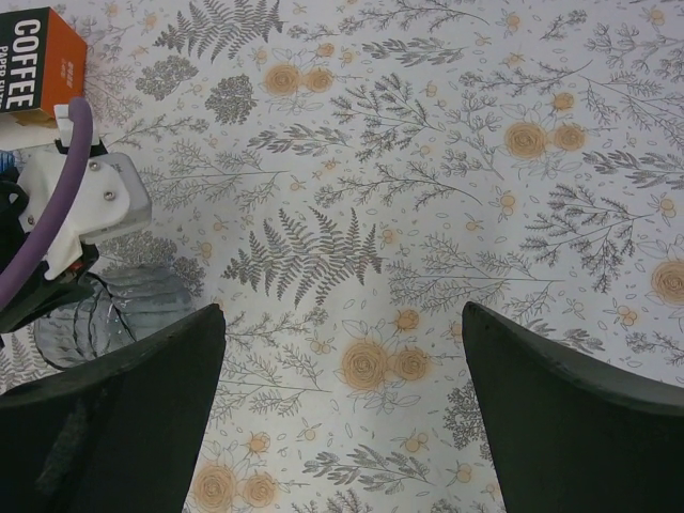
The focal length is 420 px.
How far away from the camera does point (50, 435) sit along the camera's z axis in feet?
0.204

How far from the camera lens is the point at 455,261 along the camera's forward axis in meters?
0.388

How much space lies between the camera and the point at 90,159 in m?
0.226

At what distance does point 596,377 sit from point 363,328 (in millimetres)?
308

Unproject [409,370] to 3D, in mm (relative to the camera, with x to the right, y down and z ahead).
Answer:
(56, 97, 371)

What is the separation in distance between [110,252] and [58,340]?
0.098 meters

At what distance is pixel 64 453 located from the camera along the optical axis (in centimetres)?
6.5

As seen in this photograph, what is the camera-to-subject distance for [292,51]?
0.463 meters

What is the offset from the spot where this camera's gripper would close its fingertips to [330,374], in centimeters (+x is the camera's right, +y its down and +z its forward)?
(-1.2, 8.3, 23.0)

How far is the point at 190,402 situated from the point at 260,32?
47.2 centimetres

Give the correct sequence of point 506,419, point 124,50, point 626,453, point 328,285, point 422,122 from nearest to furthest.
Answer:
point 626,453 < point 506,419 < point 328,285 < point 422,122 < point 124,50

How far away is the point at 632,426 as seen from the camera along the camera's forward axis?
0.061 meters

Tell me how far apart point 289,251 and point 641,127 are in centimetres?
35.7

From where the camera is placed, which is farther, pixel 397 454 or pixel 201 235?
pixel 201 235

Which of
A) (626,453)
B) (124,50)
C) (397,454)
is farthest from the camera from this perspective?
(124,50)

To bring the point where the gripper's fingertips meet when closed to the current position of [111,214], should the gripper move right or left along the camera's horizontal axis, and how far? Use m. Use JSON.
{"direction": "left", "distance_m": 0.126}

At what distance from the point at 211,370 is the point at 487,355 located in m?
0.086

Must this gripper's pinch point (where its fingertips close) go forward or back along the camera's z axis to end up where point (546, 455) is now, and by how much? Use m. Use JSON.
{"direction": "back", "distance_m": 0.062}

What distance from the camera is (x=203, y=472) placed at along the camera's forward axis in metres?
0.373

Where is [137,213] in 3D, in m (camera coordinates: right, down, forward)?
(-0.117, -0.027, 0.234)

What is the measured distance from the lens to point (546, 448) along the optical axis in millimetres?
88

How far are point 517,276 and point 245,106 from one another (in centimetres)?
33.1

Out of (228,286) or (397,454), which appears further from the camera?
(228,286)

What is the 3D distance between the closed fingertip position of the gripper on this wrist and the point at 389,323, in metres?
0.240

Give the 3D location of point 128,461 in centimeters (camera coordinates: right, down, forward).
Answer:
(-4.4, 4.1, 8.4)

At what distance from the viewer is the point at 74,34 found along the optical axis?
0.479 m

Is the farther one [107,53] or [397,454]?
[107,53]
